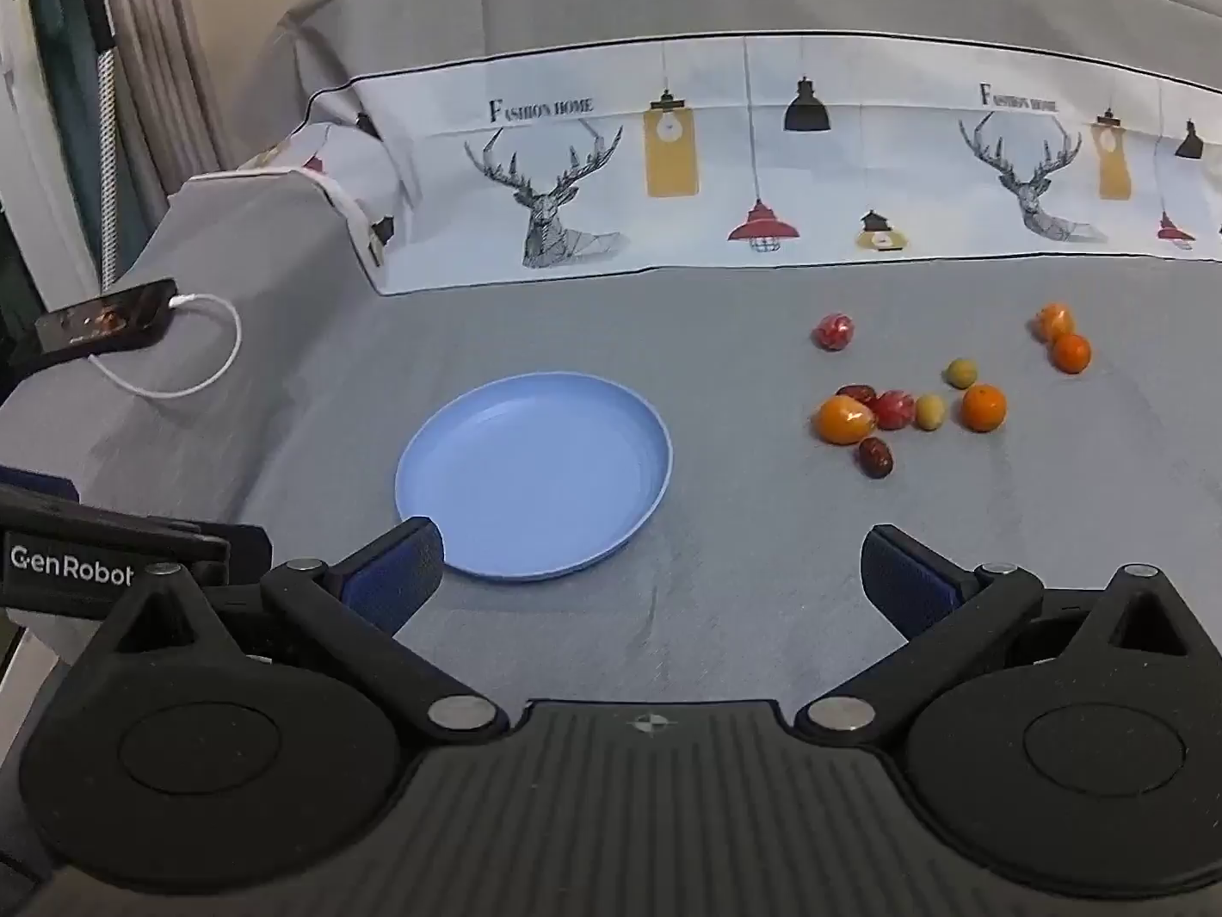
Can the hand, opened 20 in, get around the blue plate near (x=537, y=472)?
yep
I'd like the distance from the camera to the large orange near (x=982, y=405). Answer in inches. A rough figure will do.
I'd estimate 18 in.
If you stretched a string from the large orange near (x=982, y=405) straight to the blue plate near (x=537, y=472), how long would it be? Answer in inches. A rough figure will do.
~14 in
